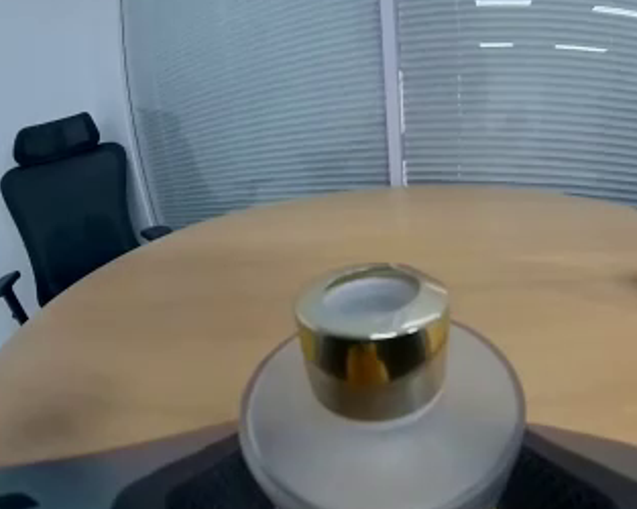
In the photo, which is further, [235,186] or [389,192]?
[235,186]

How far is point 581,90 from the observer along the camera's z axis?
0.512m

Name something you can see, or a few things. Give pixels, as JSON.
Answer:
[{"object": "small container", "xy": [379, 412]}]

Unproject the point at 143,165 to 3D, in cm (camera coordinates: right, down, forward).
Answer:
(-75.3, -37.6, 125.6)

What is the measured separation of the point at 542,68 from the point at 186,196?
1241 mm

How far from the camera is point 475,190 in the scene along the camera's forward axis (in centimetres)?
64.0

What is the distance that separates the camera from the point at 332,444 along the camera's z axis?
6.0cm

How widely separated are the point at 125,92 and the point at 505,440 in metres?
1.542

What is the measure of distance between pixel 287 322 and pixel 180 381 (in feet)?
0.285

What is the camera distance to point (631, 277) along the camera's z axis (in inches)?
7.88

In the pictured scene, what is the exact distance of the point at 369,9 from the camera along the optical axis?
67.6 cm

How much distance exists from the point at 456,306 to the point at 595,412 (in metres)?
0.124

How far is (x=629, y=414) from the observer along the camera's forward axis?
0.092 m

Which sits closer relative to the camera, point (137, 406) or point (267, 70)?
point (137, 406)

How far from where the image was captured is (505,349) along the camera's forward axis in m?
0.161

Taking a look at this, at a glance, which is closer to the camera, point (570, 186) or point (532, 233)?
point (532, 233)

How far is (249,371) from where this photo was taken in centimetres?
18.7

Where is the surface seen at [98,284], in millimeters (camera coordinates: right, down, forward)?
(-295, 35, 381)
